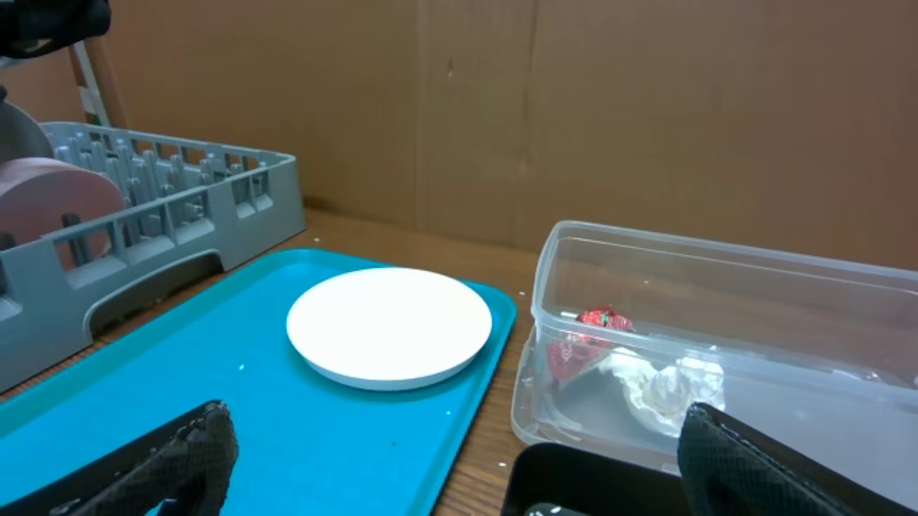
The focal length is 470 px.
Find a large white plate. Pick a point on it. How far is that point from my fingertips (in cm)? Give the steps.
Where the fingertips would meet: pixel (453, 427), depth ≈ 9.5 cm
Large white plate: pixel (387, 324), depth ≈ 44.4 cm
Forward = object depth - fingertip depth = 44.4 - 9.5 = 34.9 cm
Right of the fingertips ≈ -6.3 cm
Down from the fingertips ≈ 3.0 cm
Total distance = √(forward² + right² + down²) = √(34.9² + (-6.3)² + 3.0²) = 35.6 cm
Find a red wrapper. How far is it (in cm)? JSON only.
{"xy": [575, 351], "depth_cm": 30.3}
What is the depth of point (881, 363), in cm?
38.4
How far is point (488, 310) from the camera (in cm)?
44.5
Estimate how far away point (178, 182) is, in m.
0.665
